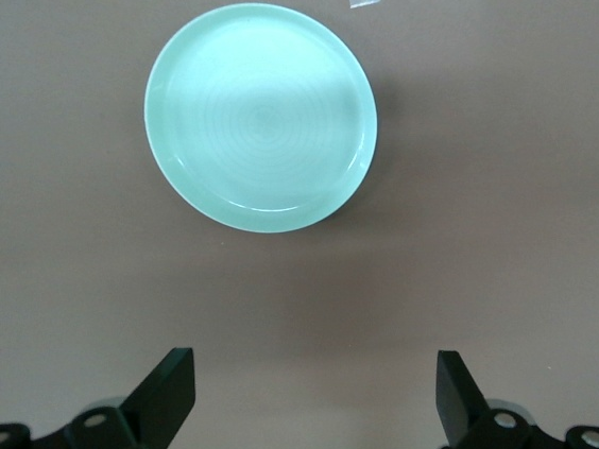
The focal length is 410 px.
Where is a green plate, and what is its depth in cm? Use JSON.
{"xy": [260, 117], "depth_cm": 34.2}
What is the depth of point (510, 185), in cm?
37.5
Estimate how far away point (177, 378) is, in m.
0.136
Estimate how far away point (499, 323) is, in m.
0.434
